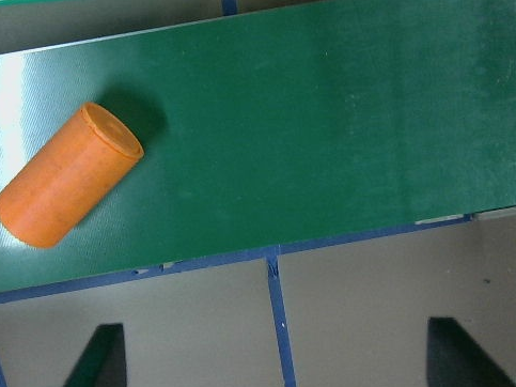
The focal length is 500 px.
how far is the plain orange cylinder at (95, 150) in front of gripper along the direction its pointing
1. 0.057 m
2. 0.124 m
2
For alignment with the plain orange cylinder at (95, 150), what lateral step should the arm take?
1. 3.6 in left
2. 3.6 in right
1
